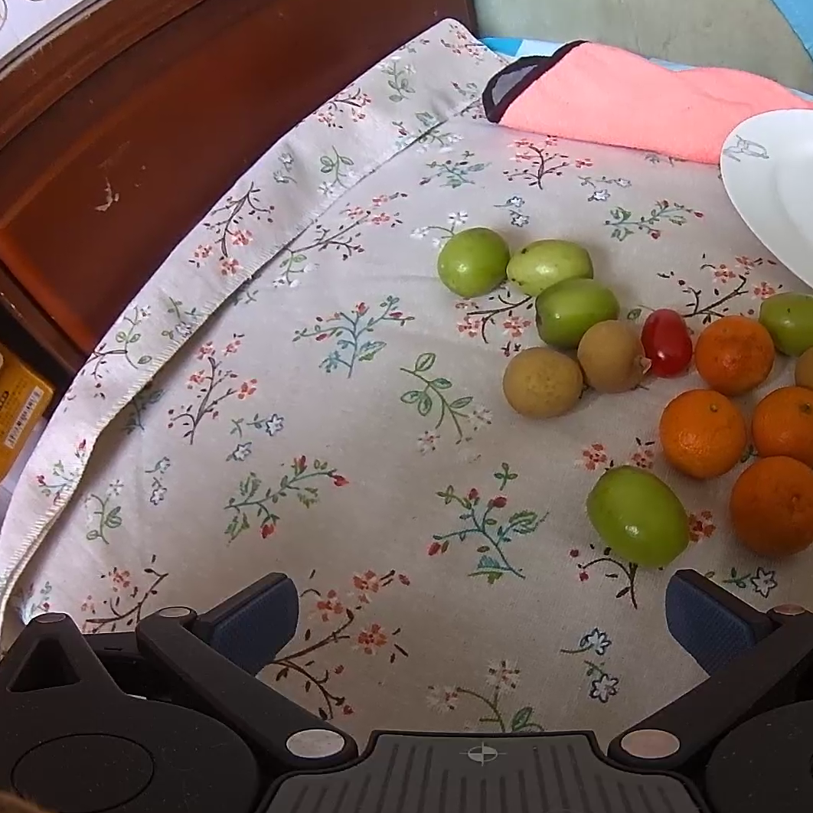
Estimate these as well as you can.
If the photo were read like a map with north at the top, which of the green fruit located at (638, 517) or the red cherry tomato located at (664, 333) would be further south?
The green fruit.
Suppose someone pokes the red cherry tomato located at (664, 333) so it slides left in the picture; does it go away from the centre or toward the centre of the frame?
Toward the centre.
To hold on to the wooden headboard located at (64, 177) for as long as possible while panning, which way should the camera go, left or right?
Left.
